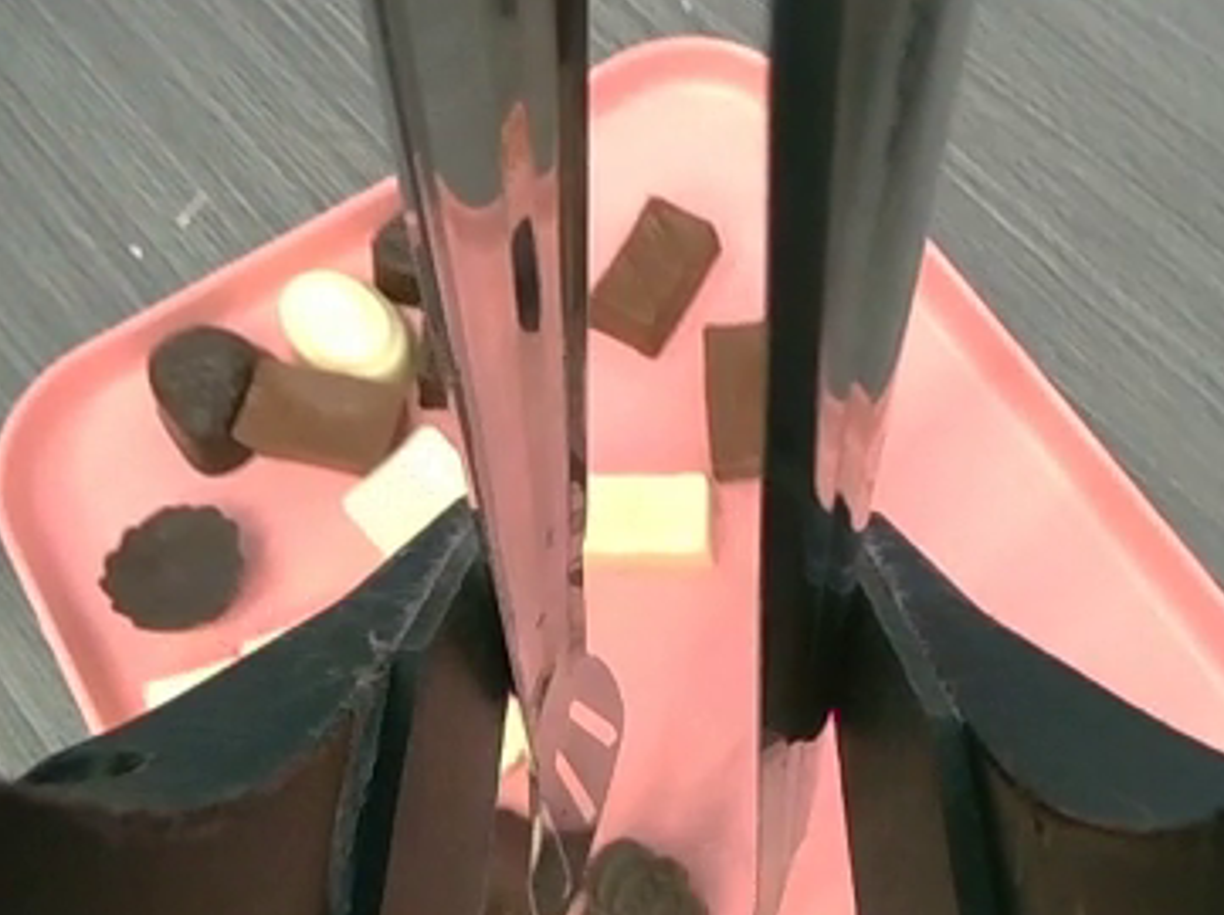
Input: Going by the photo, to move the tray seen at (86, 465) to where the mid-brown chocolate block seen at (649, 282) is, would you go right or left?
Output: Right.
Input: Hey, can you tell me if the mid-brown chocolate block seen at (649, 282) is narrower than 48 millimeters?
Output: Yes.
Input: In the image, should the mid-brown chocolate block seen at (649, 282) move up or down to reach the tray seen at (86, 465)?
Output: Down.
